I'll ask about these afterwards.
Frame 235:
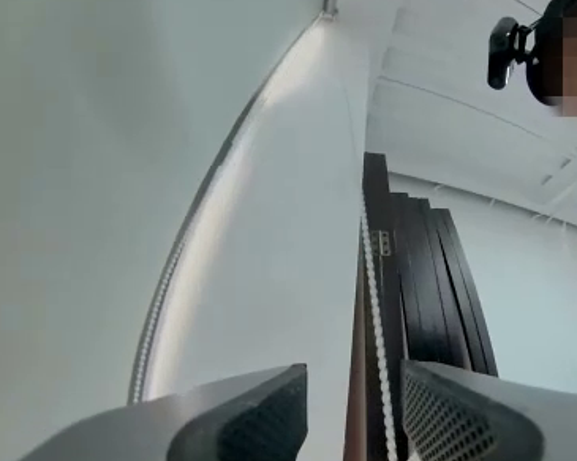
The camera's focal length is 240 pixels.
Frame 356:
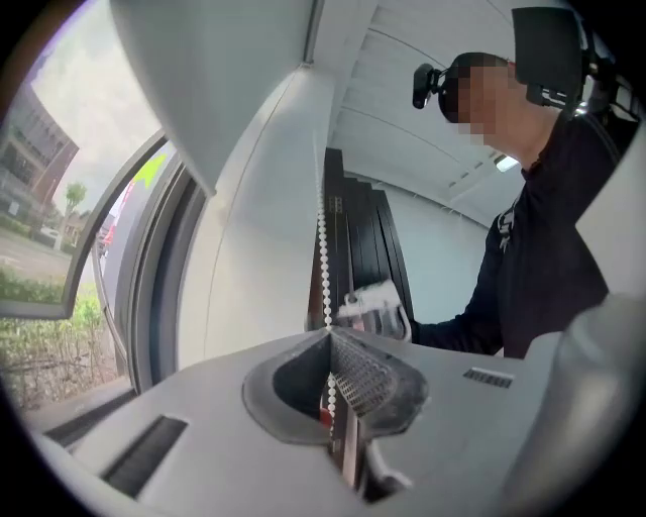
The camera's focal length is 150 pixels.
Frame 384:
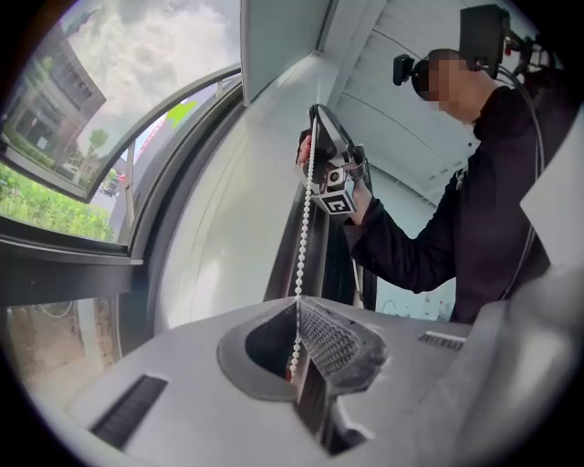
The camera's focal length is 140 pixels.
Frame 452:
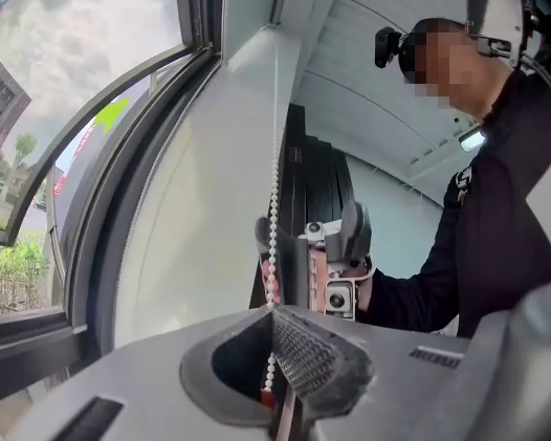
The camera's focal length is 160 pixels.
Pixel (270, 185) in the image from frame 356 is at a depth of 12.0 inches.
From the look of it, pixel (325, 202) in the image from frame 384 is 9.6 inches from the camera.
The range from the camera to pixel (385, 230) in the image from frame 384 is 10.3 inches.
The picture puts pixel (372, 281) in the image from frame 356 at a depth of 19.2 inches.
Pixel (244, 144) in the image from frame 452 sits 12.8 inches from the camera.
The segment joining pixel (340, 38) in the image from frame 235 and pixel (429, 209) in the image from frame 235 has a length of 27.6 inches.
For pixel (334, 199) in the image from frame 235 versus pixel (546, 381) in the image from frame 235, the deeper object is pixel (546, 381) in the image from frame 235.
